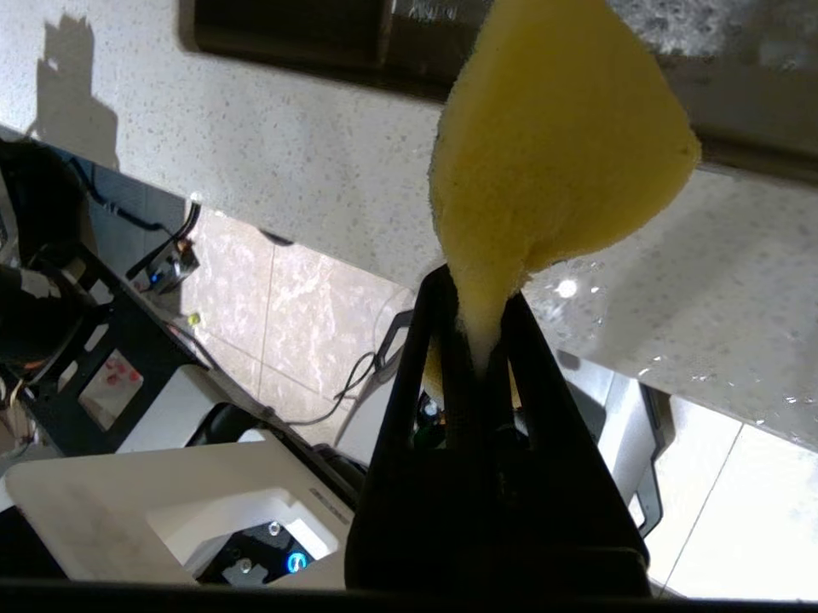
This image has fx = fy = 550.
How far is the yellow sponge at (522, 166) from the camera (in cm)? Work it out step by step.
Real size ~ 4.2 cm
Edge pixels: (452, 88), (599, 250)
Size in the image = sqrt((599 - 452)**2 + (250 - 88)**2) = 219 px
Distance from the camera = focal length * real size / size in the image = 550 * 4.2 / 219 = 10.5 cm
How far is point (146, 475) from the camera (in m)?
0.300
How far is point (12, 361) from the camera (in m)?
0.499
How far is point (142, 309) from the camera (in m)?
0.520
